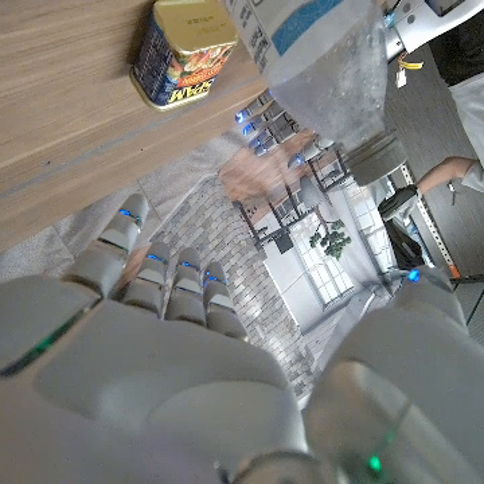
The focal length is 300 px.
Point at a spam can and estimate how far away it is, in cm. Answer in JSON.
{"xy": [191, 38], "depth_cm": 28.5}
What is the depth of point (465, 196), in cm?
186.5
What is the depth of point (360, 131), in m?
0.16
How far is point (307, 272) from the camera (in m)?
1.03
